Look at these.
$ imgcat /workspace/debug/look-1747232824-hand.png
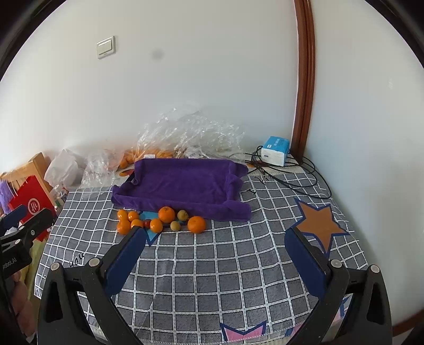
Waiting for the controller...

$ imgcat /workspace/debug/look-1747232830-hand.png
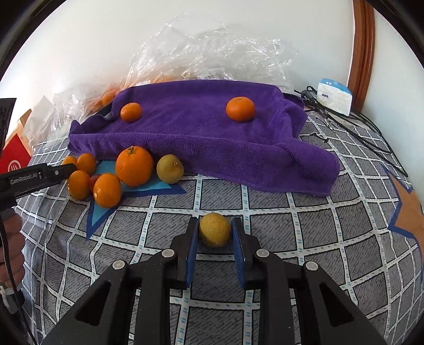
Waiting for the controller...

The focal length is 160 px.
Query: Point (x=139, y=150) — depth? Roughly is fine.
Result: I'd estimate 6 in.
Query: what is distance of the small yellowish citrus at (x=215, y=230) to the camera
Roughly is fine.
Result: 4 in.
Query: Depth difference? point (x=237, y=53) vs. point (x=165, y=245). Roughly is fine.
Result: 7 in, approximately.
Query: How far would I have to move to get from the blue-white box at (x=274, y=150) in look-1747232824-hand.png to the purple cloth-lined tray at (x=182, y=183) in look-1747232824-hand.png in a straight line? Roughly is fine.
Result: That's roughly 13 in.
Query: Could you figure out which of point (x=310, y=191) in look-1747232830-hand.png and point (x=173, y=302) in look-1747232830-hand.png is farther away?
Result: That would be point (x=310, y=191) in look-1747232830-hand.png.
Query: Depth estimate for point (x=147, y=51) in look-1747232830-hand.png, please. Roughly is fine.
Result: Somewhere near 12 in.
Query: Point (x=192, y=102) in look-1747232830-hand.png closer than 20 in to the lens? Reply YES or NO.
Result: YES.
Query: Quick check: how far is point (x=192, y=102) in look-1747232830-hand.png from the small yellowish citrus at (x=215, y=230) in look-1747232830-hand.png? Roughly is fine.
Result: 10 in or so.
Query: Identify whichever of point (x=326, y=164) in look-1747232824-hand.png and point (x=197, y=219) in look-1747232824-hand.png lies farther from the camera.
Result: Point (x=326, y=164) in look-1747232824-hand.png is further away.
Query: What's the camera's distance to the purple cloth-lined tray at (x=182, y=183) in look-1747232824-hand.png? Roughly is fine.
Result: About 20 in.
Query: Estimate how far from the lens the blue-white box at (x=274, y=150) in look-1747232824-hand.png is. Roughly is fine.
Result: Approximately 21 in.
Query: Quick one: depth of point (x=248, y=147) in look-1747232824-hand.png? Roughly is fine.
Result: It's about 28 in away.
